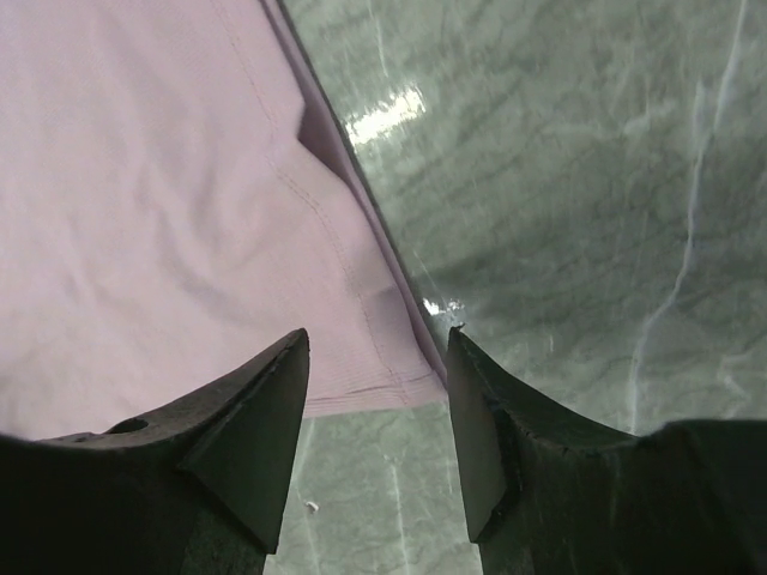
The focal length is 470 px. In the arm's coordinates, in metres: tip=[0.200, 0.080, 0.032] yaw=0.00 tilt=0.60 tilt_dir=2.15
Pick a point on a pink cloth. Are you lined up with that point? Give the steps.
Pink cloth: pixel (174, 232)
Where the gripper would land if it went straight down: (404, 311)
Error right in the image ~ -0.101 m
Error up in the image ~ 0.021 m
Image right, in the arm's axes = (cos(yaw), sin(yaw)) = (cos(0.00), sin(0.00)) = (1.000, 0.000)
Image up, in the arm's axes = (-sin(yaw), cos(yaw)) = (0.000, 1.000)
Move = error right * image right + error up * image up = -0.101 * (1.000, 0.000) + 0.021 * (0.000, 1.000) = (-0.101, 0.021) m
Goal = tip + move = (0.200, 0.080) + (-0.101, 0.021) = (0.099, 0.101) m
Distance to move = sqrt((-0.101)**2 + 0.021**2) = 0.103 m
Lined up (within 0.02 m)? 0.103 >= 0.02, so no
